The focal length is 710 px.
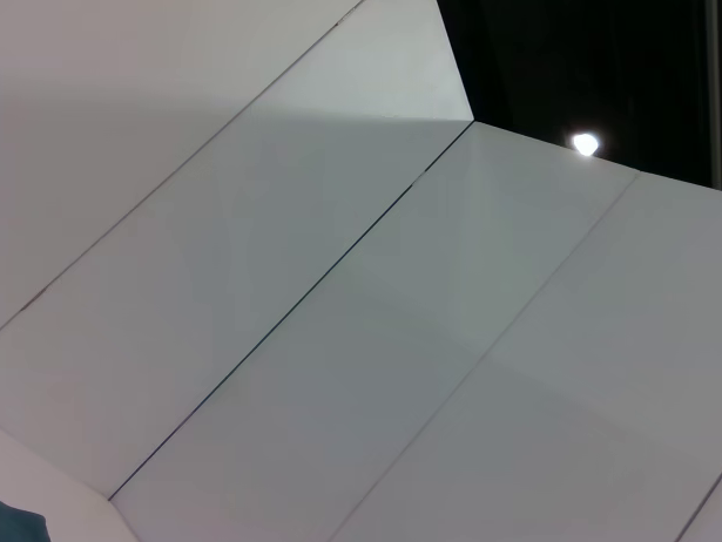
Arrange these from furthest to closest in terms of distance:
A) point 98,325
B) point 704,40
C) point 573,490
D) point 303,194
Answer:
1. point 704,40
2. point 303,194
3. point 98,325
4. point 573,490

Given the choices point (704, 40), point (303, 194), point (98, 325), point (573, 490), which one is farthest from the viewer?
point (704, 40)

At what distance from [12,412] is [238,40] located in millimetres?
649

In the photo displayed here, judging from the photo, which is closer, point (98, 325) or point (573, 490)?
point (573, 490)

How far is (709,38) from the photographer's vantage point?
97.04 inches

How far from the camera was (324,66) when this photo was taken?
1205 millimetres

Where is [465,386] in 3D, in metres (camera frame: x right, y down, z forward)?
(0.164, 0.182, 1.121)

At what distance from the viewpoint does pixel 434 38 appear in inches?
53.42

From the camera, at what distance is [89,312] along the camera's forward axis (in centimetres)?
108.5

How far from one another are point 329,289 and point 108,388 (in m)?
0.427

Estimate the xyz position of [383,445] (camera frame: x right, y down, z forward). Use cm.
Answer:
(3.5, 27.2, 111.0)

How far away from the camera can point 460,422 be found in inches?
42.70

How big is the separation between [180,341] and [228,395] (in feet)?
0.462

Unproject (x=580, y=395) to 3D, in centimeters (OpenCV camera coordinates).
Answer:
(31.8, 18.1, 104.2)

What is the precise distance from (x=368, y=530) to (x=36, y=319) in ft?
1.861

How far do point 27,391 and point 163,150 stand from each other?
0.411 meters

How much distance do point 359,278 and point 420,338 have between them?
0.636ft

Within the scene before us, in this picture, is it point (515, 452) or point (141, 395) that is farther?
point (141, 395)

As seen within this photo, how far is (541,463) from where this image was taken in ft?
3.282

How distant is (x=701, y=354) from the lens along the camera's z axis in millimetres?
1012

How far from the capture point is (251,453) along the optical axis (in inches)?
46.79

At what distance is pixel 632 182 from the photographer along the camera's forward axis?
49.88 inches
